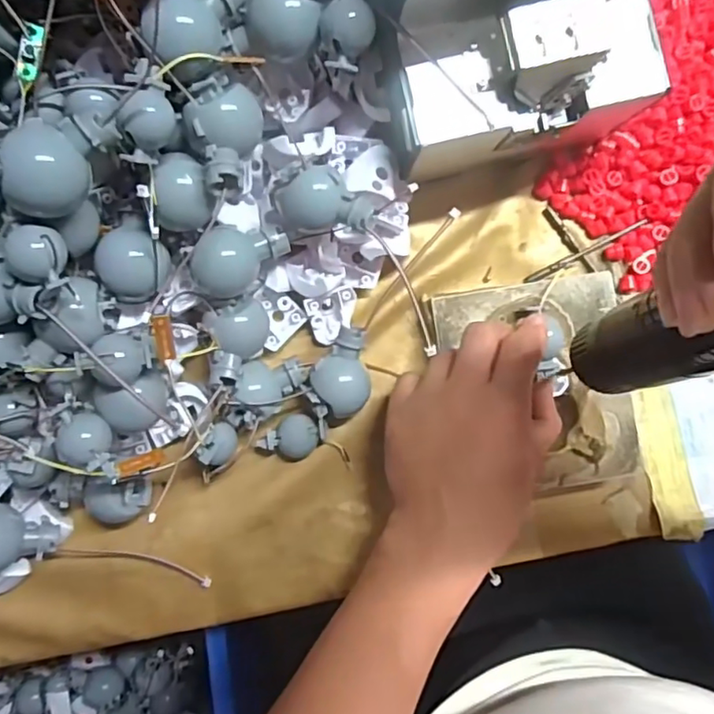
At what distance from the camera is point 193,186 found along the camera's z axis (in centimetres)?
26.8

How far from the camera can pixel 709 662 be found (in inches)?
18.23

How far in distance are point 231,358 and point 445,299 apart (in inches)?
4.90

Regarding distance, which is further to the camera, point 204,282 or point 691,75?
point 691,75

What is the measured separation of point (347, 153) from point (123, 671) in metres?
0.564

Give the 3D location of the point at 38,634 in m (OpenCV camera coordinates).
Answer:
(-0.195, 0.169, 0.362)

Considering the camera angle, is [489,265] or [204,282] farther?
[489,265]

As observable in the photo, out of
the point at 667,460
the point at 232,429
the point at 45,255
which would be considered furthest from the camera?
the point at 667,460

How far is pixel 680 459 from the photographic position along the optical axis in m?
0.372

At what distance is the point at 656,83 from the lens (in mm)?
290

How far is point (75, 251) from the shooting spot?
0.877ft

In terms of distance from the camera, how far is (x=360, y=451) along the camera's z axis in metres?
0.360

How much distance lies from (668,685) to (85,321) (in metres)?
0.355

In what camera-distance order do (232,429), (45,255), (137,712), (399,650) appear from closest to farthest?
(45,255)
(399,650)
(232,429)
(137,712)

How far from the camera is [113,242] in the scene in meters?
0.283

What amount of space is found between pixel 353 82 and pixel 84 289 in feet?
0.574

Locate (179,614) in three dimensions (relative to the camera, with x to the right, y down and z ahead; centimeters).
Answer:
(-10.7, 15.3, 35.8)

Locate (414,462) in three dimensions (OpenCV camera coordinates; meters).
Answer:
(0.026, 0.049, 0.284)

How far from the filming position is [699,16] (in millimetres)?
349

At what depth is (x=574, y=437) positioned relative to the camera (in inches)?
13.43

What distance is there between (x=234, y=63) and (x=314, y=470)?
0.225m

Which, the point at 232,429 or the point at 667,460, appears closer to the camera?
the point at 232,429

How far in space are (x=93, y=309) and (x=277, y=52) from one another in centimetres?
15.1
